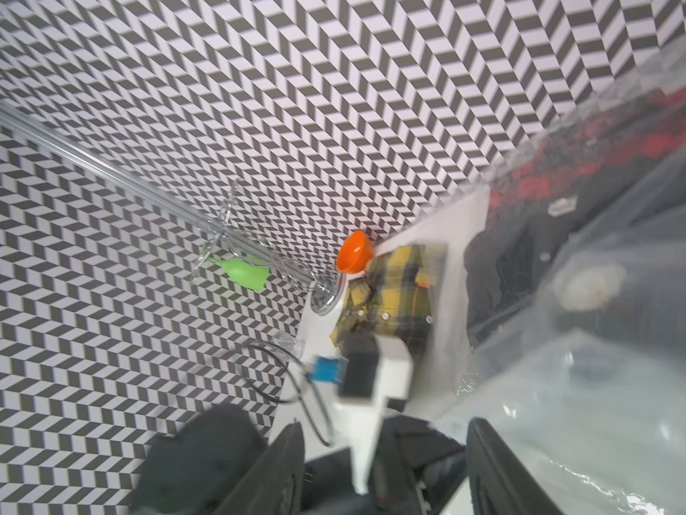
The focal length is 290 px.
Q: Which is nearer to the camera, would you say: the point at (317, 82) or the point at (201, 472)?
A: It's the point at (201, 472).
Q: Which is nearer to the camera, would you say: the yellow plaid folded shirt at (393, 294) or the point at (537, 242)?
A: It's the point at (537, 242).
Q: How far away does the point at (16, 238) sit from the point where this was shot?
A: 596 mm, roughly.
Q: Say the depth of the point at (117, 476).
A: 607 mm.
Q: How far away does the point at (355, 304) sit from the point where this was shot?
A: That's 630 mm.
